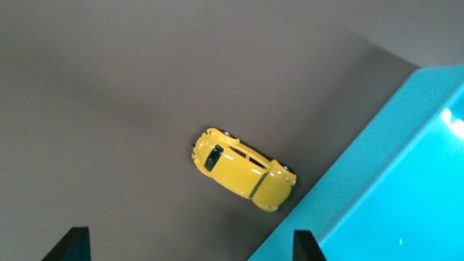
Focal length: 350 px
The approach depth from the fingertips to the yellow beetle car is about 15.8 centimetres.
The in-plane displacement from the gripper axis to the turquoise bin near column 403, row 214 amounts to 20.4 centimetres to the right and 6.9 centimetres down.
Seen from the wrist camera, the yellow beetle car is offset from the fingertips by 1.7 centimetres to the right.
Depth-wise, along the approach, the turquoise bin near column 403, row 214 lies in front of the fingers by 18.1 centimetres.
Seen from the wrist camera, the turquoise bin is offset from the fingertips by 20.4 centimetres to the right.
